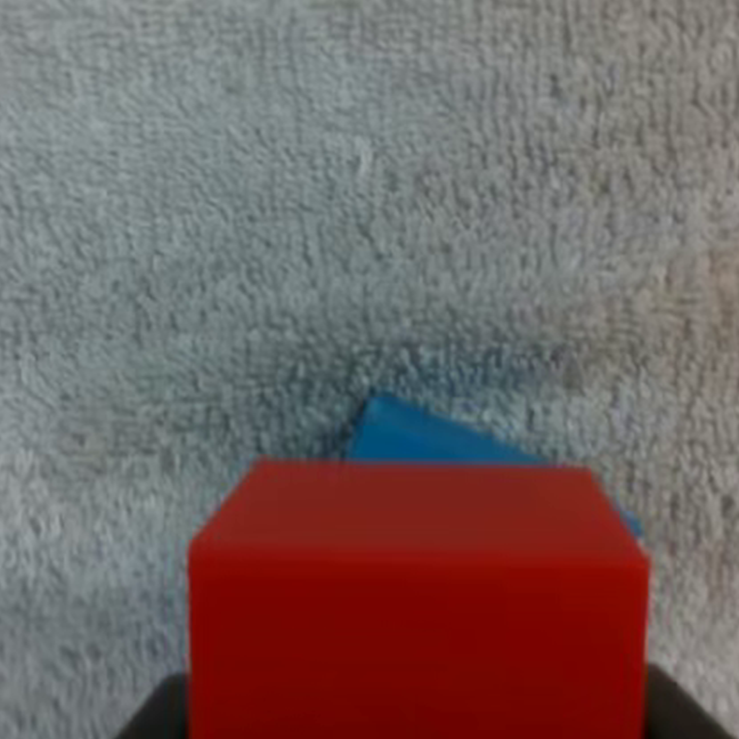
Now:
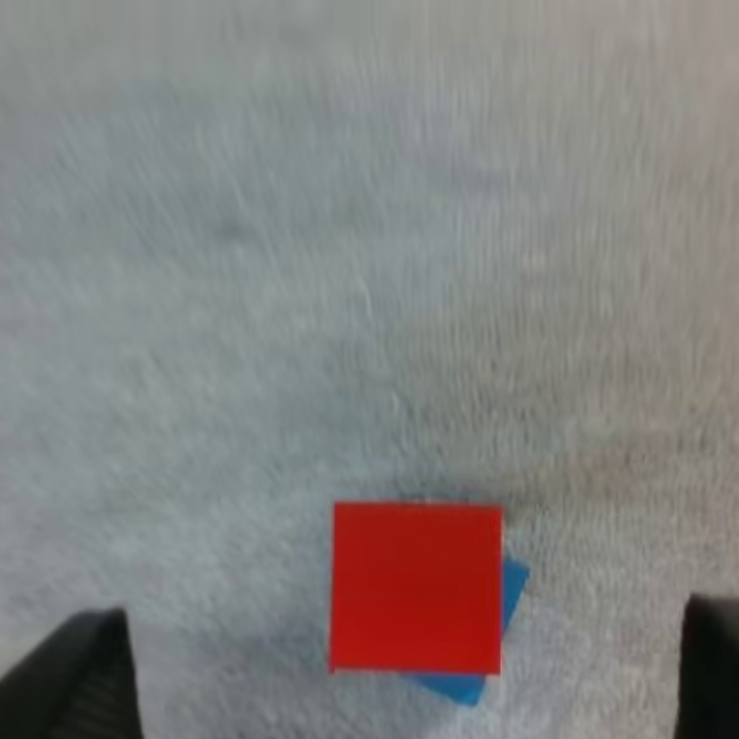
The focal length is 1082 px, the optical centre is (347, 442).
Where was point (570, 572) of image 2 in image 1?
[675, 474]
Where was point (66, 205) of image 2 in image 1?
out of view
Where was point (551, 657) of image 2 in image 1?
hidden
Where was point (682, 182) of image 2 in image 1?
out of view
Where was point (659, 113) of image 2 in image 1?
out of view
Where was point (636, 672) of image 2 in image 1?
out of view
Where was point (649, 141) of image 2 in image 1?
out of view
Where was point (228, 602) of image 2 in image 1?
[68, 526]
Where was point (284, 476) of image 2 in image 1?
[156, 301]
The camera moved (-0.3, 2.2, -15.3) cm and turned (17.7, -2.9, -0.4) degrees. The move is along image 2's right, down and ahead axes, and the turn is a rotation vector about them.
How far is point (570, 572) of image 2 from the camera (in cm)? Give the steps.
In image 1: (675, 474)
Lens distortion: small
With the camera's turn undone = (675, 474) rotated by (-17.7, 2.9, 0.4) degrees = (757, 829)
Disparity in y = 829 - 572 = 257 px
Pixels from centre = 829 - 442 = 387 px
Depth = (focal length * move down - pixels from centre * move ahead) / disparity = (1082 * 2.2 - 387 * (-15.3)) / 257 = (2380.4 - (-5921.1)) / 257 = 8301.5 / 257 = 32.3 cm
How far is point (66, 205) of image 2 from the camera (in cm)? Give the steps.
In image 1: out of view, so can't triangulate
Depth by eye: about 34.2 cm
